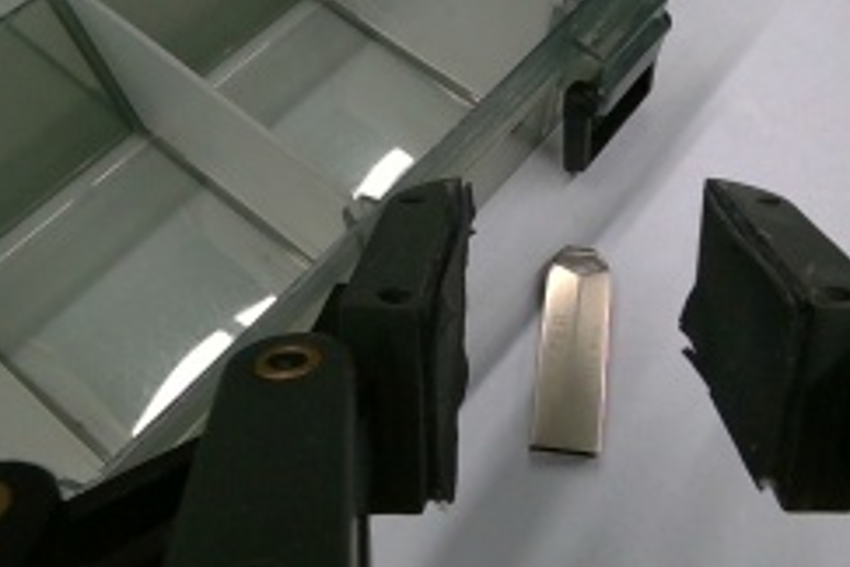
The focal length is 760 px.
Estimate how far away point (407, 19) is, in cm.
15.5
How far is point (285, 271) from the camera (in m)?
0.142
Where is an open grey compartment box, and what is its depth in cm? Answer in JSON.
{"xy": [145, 89], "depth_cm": 12.7}
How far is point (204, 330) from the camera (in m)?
0.136
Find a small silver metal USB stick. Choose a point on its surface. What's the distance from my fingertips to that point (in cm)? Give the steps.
Where the fingertips would meet: pixel (603, 258), depth ≈ 11.2 cm
Small silver metal USB stick: pixel (575, 351), depth ≈ 13.9 cm
Ahead = object depth − fingertip depth = 13.9 − 11.2 = 2.7 cm
Right of the fingertips ≈ -0.3 cm
Down from the fingertips ≈ 1.7 cm
Distance = √(ahead² + right² + down²) = √(2.7² + (-0.3)² + 1.7²) = 3.2 cm
